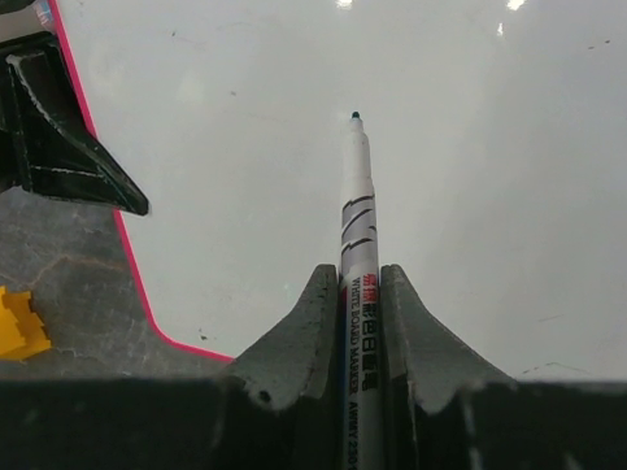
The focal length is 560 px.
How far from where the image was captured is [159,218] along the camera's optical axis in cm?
39.2

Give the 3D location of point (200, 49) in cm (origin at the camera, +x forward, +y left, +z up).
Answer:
(30.4, 6.0, 10.0)

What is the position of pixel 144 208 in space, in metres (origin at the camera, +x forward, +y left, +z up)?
(0.393, 0.113, 0.018)

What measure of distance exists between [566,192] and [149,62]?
0.783ft

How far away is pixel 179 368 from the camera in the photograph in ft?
1.629

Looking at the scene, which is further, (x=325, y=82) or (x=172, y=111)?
(x=172, y=111)

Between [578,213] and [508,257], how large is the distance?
0.042 metres

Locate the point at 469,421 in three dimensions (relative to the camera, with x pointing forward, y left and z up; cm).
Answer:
(3.8, -1.1, -1.3)

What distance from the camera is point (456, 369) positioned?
81 mm

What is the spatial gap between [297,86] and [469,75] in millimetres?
89

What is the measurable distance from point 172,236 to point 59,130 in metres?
0.097

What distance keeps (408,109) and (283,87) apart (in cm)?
6.8

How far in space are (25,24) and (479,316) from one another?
1.101 ft

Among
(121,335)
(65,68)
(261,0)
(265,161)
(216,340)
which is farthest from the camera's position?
(121,335)

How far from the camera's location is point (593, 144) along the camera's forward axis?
23.1 centimetres

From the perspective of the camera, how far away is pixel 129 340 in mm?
522

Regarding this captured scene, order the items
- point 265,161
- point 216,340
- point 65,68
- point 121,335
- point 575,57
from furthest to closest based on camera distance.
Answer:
point 121,335 > point 216,340 > point 65,68 > point 265,161 > point 575,57

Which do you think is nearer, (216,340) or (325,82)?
(325,82)

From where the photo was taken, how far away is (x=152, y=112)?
1.137ft

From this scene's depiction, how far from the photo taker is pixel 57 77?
0.371m

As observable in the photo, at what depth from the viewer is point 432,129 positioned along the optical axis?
0.859 ft

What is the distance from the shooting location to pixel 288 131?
11.91 inches
